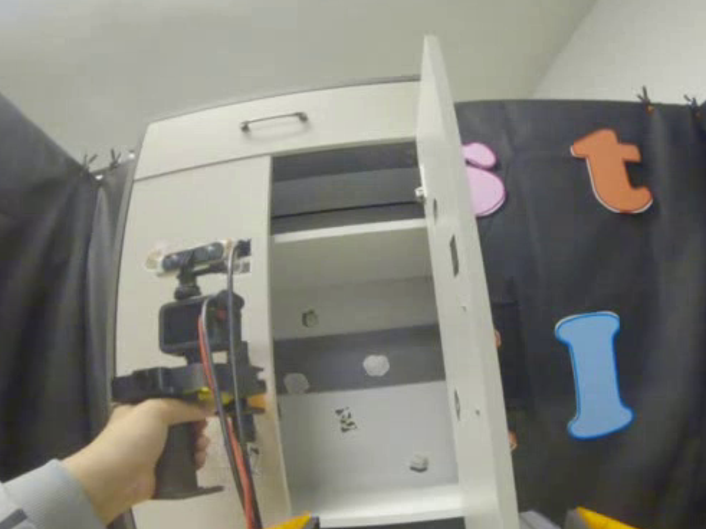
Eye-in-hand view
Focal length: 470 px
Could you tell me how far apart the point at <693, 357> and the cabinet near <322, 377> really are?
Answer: 75.7 cm
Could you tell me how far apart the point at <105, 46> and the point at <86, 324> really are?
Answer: 158.6 cm
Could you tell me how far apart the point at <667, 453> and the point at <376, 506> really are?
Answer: 61.2 cm
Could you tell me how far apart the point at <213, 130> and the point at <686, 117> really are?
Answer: 110.8 cm
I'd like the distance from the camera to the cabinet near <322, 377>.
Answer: 85.0 cm
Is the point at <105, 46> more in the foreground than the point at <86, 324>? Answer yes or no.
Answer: No
